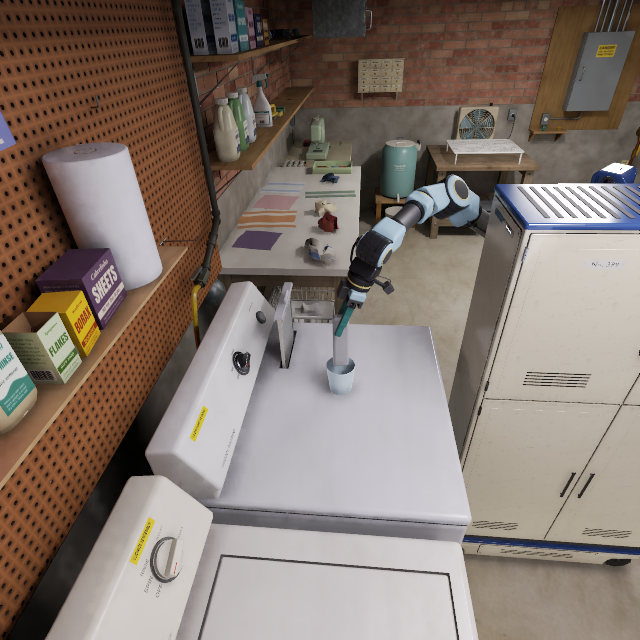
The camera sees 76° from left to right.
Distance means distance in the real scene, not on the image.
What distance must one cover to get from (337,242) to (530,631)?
71.43 inches

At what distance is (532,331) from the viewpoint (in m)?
0.996

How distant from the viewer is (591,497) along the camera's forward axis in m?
1.364

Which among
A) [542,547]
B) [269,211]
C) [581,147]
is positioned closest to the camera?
[542,547]

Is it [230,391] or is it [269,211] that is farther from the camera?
[269,211]

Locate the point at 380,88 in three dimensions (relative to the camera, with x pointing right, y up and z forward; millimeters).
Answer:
(583, 2231, 3951)

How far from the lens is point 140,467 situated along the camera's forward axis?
1.411m

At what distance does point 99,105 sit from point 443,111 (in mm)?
3982

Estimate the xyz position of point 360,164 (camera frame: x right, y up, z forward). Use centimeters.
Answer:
(44.6, 171.3, 451.6)

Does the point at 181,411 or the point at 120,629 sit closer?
the point at 120,629

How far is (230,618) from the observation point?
2.445 feet

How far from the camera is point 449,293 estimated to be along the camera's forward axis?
130.52 inches

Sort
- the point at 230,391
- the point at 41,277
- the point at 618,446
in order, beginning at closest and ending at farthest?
the point at 41,277, the point at 230,391, the point at 618,446

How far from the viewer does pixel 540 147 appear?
167.42 inches

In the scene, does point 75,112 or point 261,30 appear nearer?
point 75,112

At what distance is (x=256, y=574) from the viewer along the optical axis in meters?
0.803

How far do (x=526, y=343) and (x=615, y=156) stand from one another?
14.629 feet

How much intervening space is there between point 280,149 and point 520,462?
3236mm

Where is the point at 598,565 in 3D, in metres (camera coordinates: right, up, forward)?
(1.123, -0.990, 1.654)

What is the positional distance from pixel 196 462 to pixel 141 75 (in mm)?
1067

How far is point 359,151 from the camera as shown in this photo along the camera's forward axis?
4437 mm

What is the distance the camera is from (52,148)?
2.749 feet

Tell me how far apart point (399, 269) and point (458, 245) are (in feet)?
2.563
